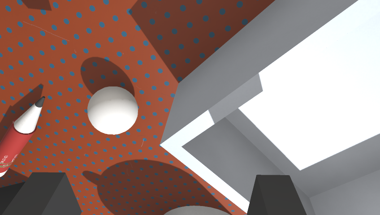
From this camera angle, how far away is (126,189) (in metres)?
0.22

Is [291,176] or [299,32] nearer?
[299,32]

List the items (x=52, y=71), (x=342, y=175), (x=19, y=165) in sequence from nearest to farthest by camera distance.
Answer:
1. (x=52, y=71)
2. (x=342, y=175)
3. (x=19, y=165)

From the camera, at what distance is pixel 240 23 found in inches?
5.04

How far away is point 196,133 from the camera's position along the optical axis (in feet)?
0.32

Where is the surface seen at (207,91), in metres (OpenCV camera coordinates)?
(0.007, -0.007, 0.105)

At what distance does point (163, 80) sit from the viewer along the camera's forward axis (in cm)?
15.2

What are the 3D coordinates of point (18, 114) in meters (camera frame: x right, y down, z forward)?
(-0.132, 0.006, 0.182)

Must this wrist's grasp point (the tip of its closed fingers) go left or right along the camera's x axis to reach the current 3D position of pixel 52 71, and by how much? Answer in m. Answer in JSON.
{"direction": "left", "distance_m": 0.082}

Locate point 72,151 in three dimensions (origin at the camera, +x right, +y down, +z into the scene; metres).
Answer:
(-0.100, 0.037, 0.198)

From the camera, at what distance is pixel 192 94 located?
0.381ft

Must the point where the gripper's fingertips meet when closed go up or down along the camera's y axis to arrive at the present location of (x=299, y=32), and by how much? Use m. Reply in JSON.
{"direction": "up", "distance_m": 0.058}

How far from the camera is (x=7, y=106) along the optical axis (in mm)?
178

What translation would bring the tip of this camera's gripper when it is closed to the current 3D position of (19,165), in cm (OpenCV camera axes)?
(-14.7, 2.0, 12.6)

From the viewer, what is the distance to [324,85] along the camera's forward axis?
0.458 feet

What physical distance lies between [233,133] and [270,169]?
4.1 cm

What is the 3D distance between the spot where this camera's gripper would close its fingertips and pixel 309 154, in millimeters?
126

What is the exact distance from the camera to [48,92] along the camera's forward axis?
167 millimetres

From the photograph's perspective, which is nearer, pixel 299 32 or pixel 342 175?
pixel 299 32

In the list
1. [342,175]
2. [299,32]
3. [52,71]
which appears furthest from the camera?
[342,175]

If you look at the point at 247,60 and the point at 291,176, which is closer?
the point at 247,60

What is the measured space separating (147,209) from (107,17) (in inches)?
7.24

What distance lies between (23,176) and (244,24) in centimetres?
24.0

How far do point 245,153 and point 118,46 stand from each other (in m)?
0.10

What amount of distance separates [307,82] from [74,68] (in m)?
0.15

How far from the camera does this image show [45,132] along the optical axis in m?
0.19

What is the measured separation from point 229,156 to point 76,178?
158 millimetres
